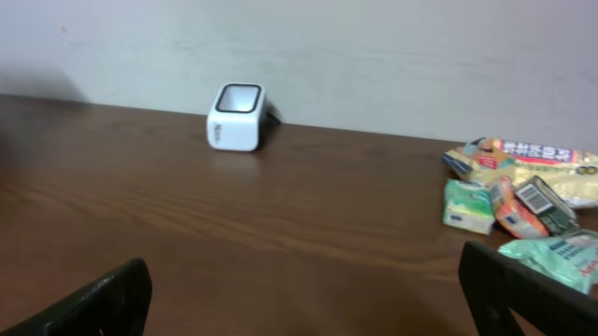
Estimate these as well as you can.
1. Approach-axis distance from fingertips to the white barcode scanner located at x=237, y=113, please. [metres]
0.422
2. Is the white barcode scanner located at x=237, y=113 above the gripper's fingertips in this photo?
yes
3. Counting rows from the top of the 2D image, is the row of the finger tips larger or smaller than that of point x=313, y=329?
smaller
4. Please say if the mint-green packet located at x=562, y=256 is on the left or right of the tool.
right
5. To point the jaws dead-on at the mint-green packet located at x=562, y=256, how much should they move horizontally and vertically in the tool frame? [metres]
0.252 to the right; 0.126 down
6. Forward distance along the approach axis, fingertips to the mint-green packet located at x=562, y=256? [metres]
0.155
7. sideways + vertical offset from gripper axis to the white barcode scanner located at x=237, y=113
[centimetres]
10.0 to the left; 5.7 down
